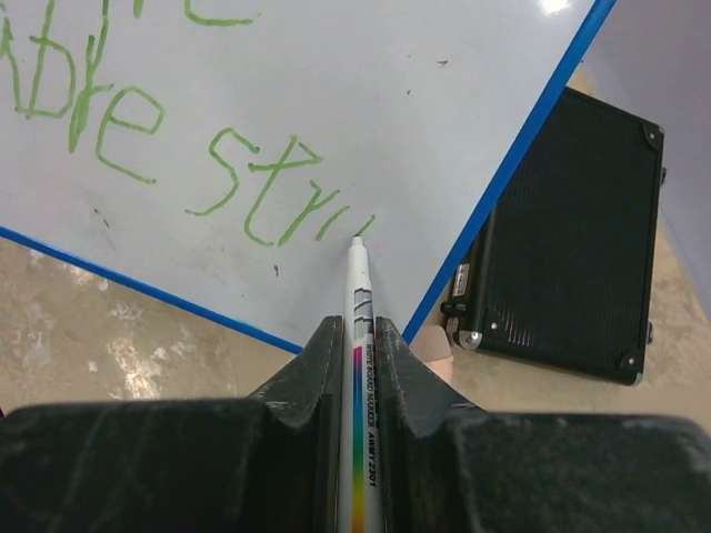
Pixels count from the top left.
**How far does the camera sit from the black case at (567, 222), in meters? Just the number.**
0.436

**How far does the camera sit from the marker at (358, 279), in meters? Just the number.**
0.155

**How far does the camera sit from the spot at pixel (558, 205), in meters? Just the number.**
0.436

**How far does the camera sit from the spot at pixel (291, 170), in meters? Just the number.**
0.175

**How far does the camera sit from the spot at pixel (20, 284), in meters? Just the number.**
0.362

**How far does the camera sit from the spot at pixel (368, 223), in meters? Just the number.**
0.183

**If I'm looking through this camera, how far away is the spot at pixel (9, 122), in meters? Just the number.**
0.178

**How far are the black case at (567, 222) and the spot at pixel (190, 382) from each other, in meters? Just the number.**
0.390

